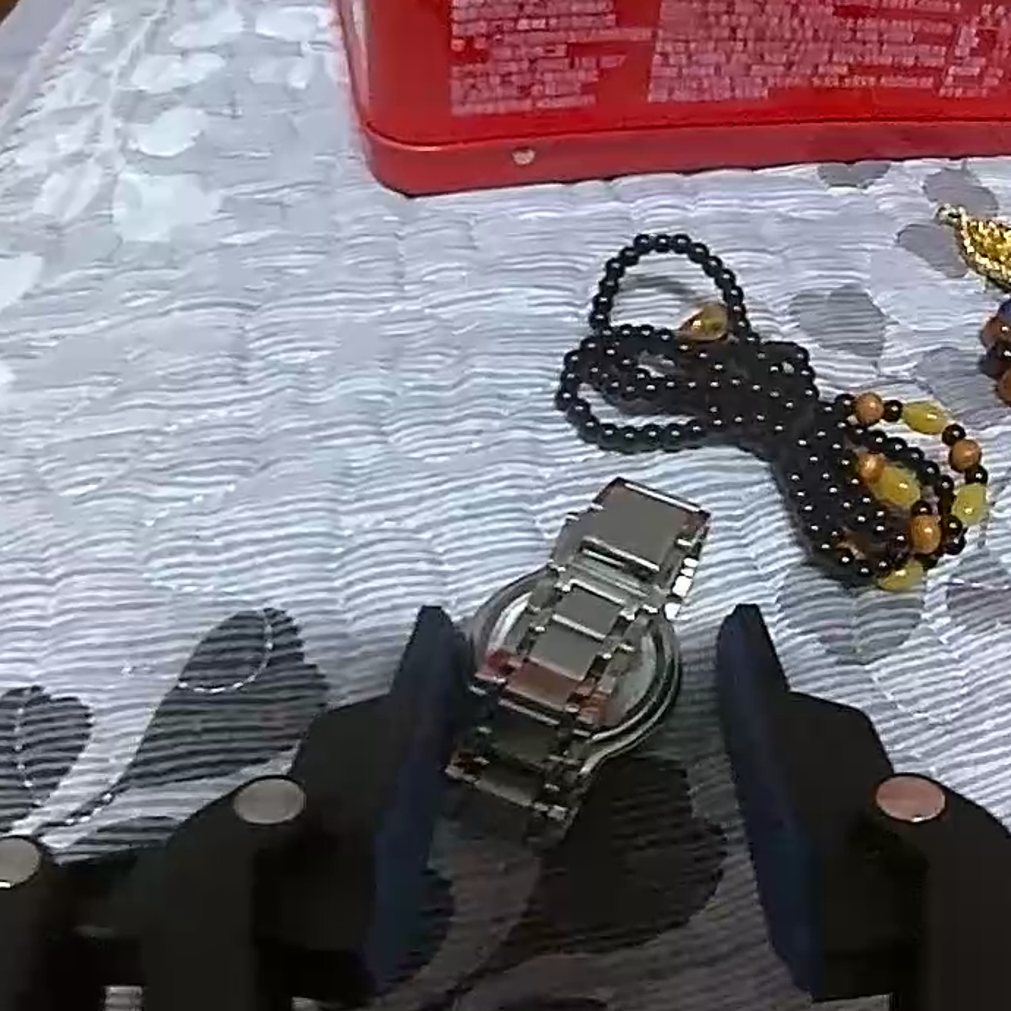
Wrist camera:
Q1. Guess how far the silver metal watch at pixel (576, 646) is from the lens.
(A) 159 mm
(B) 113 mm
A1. (B) 113 mm

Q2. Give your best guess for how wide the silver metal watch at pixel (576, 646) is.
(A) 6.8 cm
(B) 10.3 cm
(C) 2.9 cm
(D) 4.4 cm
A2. (C) 2.9 cm

